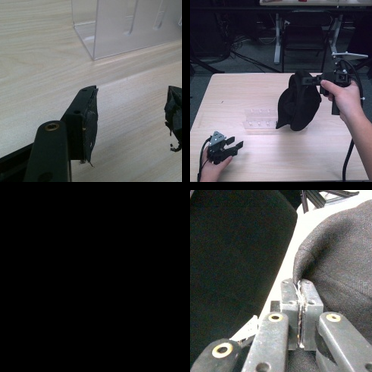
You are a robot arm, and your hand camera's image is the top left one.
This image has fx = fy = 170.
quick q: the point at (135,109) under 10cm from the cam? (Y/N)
N
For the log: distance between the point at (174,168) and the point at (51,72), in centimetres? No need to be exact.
~14cm
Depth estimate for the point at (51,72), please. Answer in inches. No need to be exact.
~7in
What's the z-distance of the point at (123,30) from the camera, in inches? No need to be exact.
~6in
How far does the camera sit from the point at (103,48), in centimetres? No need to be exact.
~17cm
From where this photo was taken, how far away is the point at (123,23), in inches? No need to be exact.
~6in
